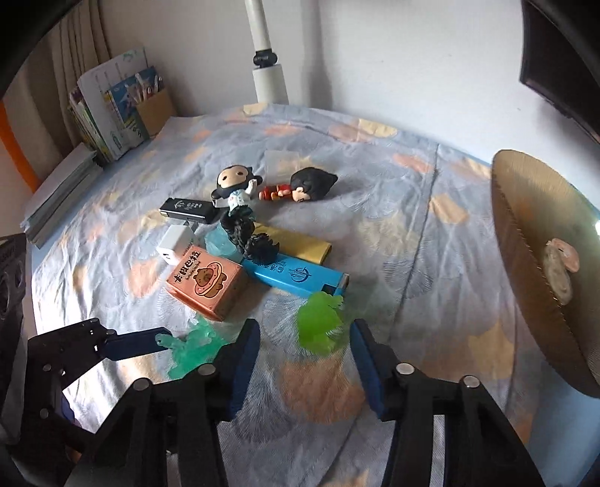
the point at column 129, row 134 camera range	415 mm
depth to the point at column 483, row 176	225 mm
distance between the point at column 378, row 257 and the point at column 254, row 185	127 mm
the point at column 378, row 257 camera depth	173 mm
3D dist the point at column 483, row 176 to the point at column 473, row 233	131 mm
